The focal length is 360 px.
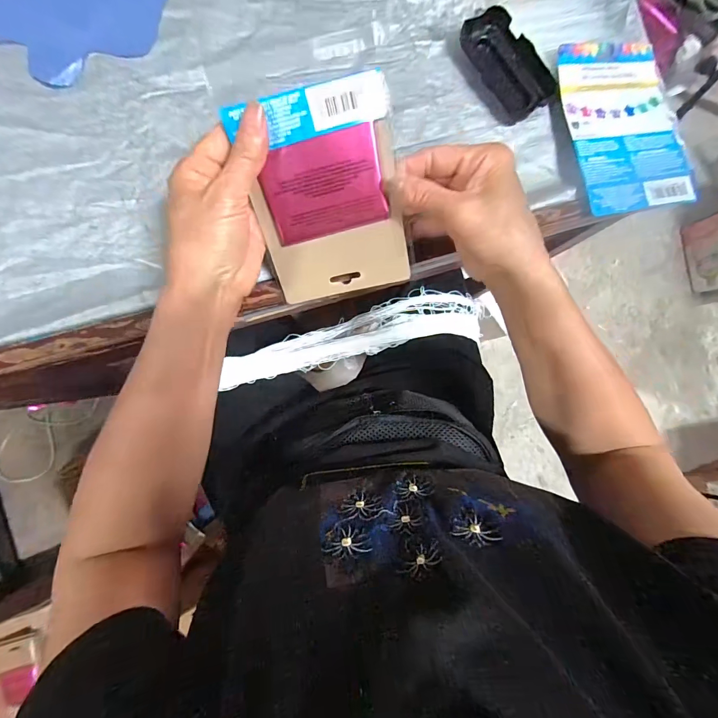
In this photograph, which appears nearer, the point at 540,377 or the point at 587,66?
the point at 540,377

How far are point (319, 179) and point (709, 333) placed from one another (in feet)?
4.95

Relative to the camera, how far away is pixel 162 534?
27.6cm

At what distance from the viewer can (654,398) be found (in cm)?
117.7

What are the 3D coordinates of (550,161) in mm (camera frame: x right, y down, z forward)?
(200, -207, 381)

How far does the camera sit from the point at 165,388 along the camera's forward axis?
259 millimetres

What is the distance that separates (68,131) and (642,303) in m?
1.48

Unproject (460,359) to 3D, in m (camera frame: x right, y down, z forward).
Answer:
(0.147, 0.002, 0.528)

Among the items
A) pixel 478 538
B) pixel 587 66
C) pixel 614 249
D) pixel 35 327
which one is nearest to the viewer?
pixel 478 538

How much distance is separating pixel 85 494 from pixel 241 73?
39.8 cm

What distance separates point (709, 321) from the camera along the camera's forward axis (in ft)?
4.02

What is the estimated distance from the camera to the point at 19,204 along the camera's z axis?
0.32 m

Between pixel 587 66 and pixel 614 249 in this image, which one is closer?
pixel 587 66

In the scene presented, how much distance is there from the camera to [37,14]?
330 mm

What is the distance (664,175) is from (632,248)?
1.04 meters

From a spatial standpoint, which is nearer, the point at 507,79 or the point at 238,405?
the point at 507,79

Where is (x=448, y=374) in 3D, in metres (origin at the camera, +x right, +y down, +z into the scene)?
(0.130, 0.023, 0.529)

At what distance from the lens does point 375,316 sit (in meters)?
0.56

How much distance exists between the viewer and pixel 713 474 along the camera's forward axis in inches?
50.69

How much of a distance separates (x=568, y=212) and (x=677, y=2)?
59.35 inches

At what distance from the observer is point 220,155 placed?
0.26 m

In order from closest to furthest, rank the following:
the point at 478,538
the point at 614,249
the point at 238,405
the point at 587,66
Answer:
the point at 478,538 → the point at 587,66 → the point at 238,405 → the point at 614,249

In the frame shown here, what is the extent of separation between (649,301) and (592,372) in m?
1.19
